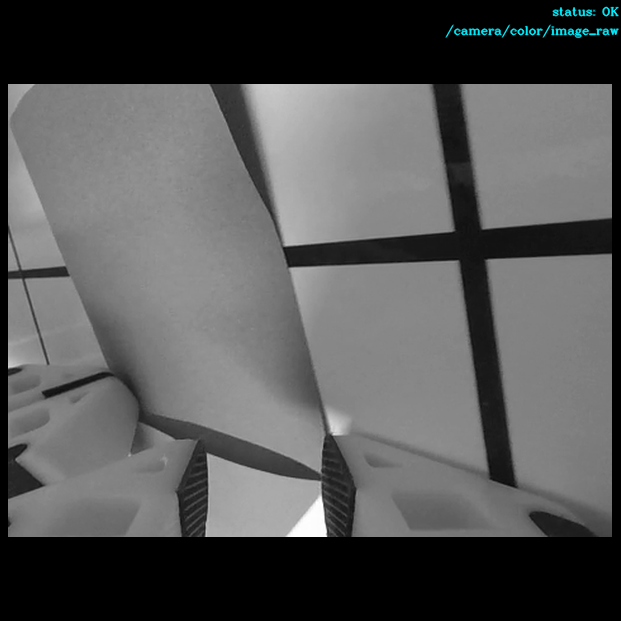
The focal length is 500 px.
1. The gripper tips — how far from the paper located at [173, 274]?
~50 mm
